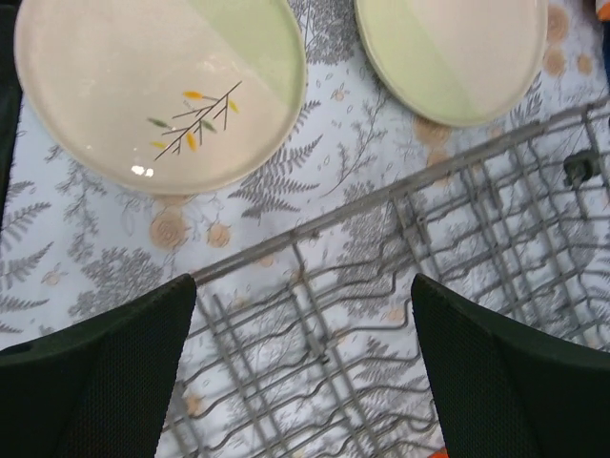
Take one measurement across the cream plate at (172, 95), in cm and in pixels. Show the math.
Physical size ≈ 20.2 cm
Opposite edges: (29, 97), (303, 97)
Apparent size = 303 - 29 = 274 px
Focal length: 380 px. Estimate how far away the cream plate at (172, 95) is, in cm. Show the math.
Distance = focal length * physical size / apparent size = 380 * 20.2 / 274 = 28.0 cm
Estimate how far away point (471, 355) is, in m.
0.093
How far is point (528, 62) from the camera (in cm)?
37.5
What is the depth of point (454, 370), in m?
0.104
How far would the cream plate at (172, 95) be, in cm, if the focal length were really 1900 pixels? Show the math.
Distance = focal length * physical size / apparent size = 1900 * 20.2 / 274 = 140.1 cm
